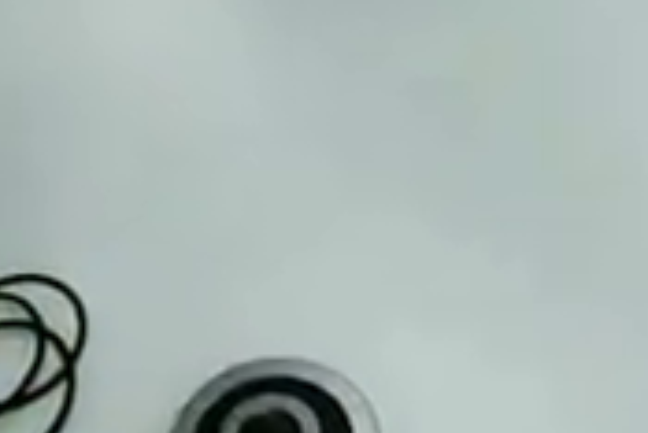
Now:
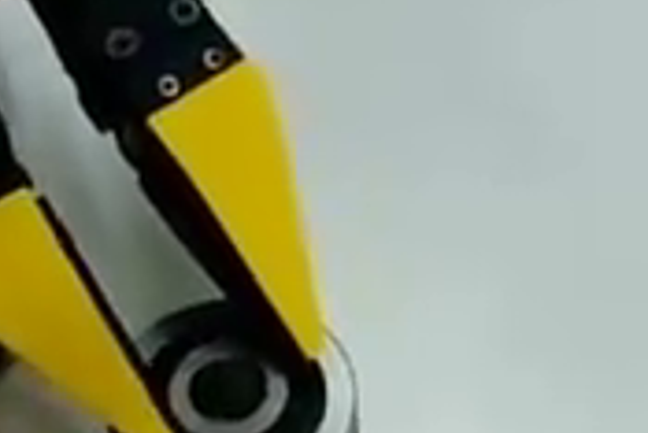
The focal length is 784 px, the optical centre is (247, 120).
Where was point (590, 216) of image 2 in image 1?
[583, 264]
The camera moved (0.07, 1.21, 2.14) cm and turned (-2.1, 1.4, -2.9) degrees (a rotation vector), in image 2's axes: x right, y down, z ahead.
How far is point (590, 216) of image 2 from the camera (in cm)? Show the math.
Match in image 1: (583, 264)
Lens distortion: too large to triangulate
Depth by eye ~ 16.4 cm
